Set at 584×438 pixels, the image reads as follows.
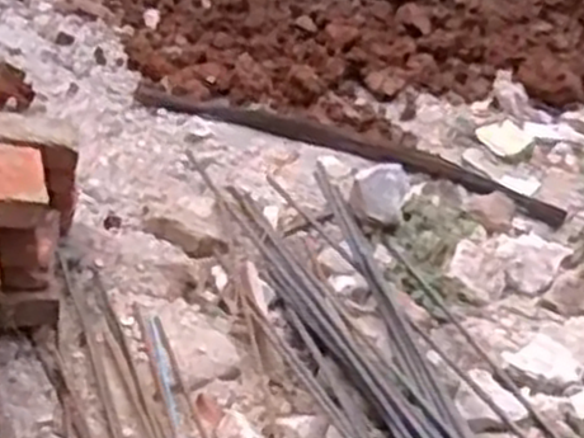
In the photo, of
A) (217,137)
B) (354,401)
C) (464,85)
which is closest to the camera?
(354,401)

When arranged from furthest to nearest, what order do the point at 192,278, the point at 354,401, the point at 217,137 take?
1. the point at 217,137
2. the point at 192,278
3. the point at 354,401

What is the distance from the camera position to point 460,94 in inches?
81.00

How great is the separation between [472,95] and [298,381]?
0.938 metres

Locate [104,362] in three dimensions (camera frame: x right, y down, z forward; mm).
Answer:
(-252, 193, 1302)

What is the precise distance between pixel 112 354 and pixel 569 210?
87.2 cm

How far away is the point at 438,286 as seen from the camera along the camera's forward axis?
1543 millimetres

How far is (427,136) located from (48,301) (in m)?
0.863

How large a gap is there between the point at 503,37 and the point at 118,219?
3.474ft

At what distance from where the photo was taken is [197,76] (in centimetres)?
202.1

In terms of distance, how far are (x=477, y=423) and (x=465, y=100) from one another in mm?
935

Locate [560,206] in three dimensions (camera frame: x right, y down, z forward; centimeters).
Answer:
(47.7, -2.2, 172.6)

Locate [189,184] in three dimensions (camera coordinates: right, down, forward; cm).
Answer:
(-17.4, -5.7, 168.0)

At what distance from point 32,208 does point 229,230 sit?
419 millimetres

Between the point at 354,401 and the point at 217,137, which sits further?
the point at 217,137

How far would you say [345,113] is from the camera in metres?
1.932

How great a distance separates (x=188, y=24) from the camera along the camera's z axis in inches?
86.00

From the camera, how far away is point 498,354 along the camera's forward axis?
4.635 feet

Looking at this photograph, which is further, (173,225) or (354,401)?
(173,225)

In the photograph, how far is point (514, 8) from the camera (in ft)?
7.472

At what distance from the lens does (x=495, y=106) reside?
2.041 meters

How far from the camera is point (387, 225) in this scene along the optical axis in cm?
162.9
